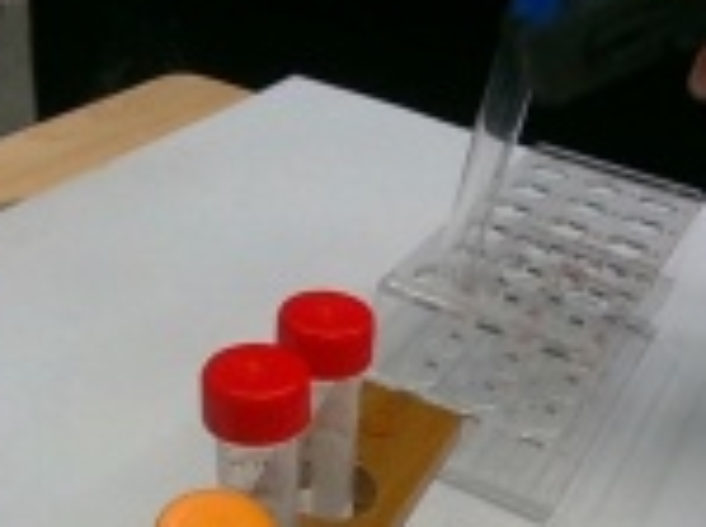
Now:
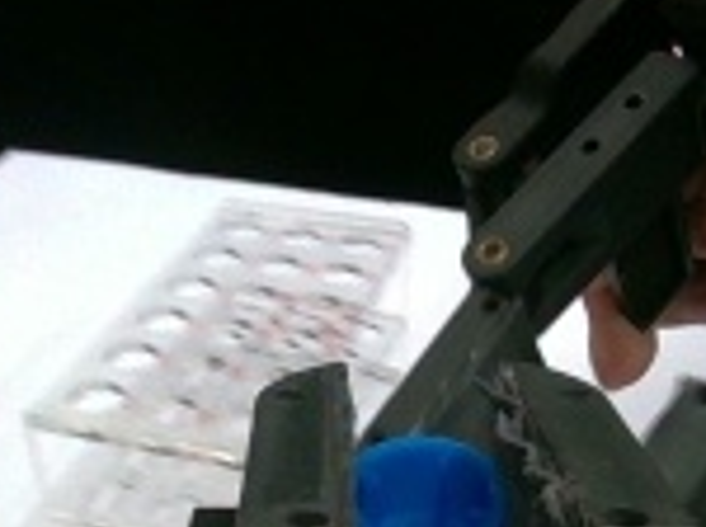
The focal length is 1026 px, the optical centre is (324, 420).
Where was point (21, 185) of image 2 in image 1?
[303, 106]
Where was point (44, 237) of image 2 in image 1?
[326, 155]
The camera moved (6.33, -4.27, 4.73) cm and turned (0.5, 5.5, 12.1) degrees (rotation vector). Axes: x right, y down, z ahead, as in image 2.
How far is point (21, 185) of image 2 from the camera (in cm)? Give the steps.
Same point in image 1: (303, 106)
Lens distortion: small
With the camera's turn undone = (303, 106) rotated by (-0.5, -5.5, -12.1) degrees = (140, 135)
Shift in x = 140 - 21 = 119 px
Pixels from centre = 140 - 324 = -184 px
Depth = (focal length · move right - pixels from centre · move ahead) / shift = (1026 · 6.33 - (-184) · 4.73) / 119 = (6494.58 - (-870.32)) / 119 = 7364.9 / 119 = 61.9 cm
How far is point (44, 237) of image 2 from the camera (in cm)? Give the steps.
Same point in image 1: (326, 155)
Lens distortion: small
With the camera's turn undone = (326, 155) rotated by (-0.5, -5.5, -12.1) degrees = (173, 179)
Shift in x = 173 - 44 = 129 px
Pixels from centre = 173 - 324 = -151 px
Depth = (focal length · move right - pixels from centre · move ahead) / shift = (1026 · 6.33 - (-151) · 4.73) / 129 = (6494.58 - (-714.23)) / 129 = 7208.81 / 129 = 55.9 cm
